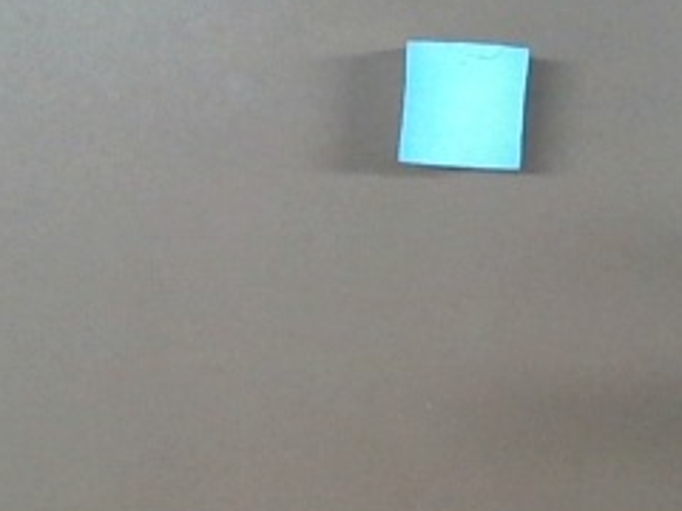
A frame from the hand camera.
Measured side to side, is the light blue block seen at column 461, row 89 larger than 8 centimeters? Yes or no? no
